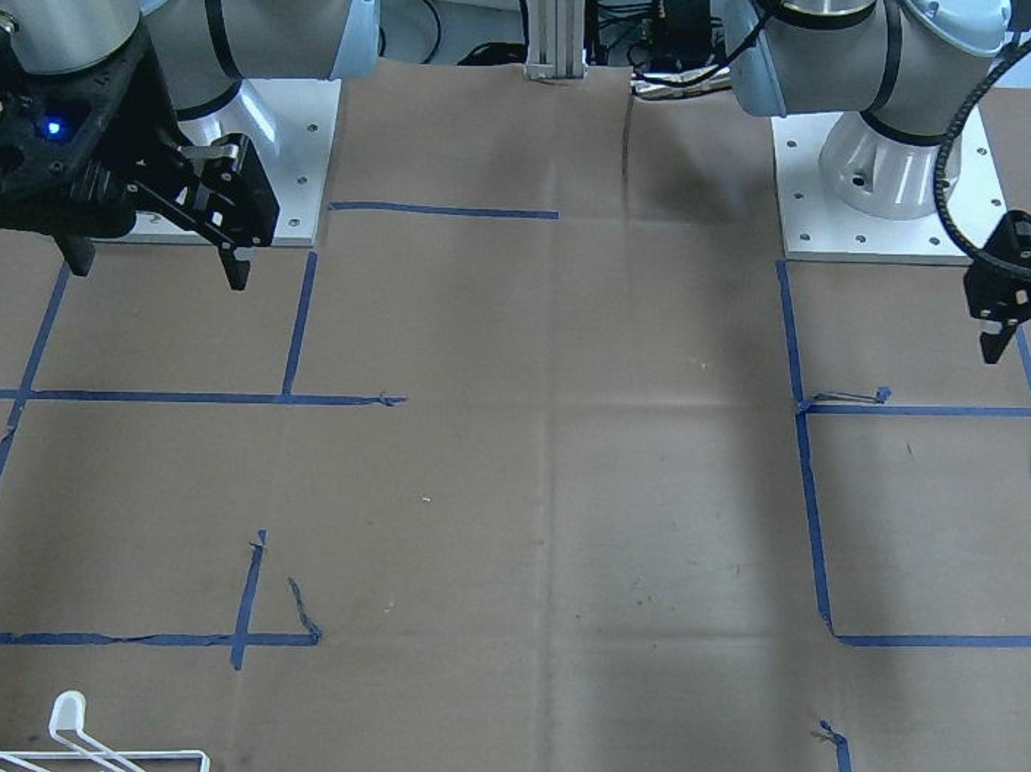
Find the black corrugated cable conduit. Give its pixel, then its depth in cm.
(986, 263), 55.6 cm
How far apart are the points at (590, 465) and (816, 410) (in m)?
0.229
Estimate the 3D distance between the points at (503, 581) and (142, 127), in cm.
47.7
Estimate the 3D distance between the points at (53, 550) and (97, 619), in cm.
8.0
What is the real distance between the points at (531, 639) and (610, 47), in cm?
176.0
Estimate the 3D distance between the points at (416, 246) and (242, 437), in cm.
27.2
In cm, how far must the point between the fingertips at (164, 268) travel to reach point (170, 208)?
8.0
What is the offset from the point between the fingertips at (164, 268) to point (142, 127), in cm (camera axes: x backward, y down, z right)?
12.1, -4.2, 4.5
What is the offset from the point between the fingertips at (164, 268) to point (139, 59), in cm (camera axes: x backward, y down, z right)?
13.8, -6.8, 5.1
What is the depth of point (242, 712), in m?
0.809
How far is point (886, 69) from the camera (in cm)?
94.5
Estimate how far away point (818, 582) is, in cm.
89.7
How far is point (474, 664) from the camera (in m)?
0.839
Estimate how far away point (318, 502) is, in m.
0.909
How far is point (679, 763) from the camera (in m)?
0.807
